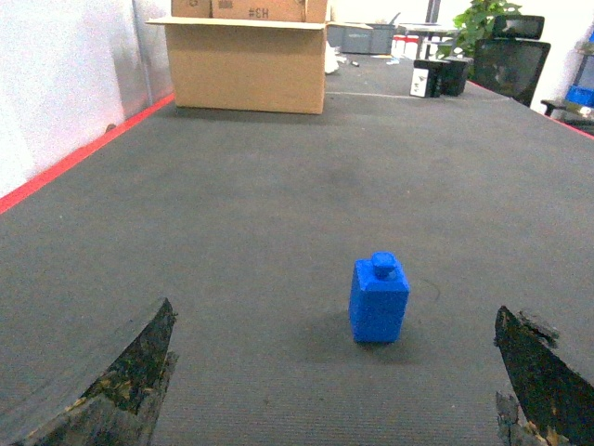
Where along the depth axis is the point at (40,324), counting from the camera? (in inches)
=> Around 14.9 inches
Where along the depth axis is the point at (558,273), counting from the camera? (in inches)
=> Around 19.1 inches
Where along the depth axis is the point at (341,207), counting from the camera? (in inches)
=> Around 24.6 inches
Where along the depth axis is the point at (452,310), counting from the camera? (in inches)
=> Around 16.4 inches
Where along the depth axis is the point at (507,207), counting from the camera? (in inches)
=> Around 25.6 inches
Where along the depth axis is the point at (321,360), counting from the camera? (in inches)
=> Around 13.9 inches
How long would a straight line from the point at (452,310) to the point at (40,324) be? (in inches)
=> Around 17.1 inches
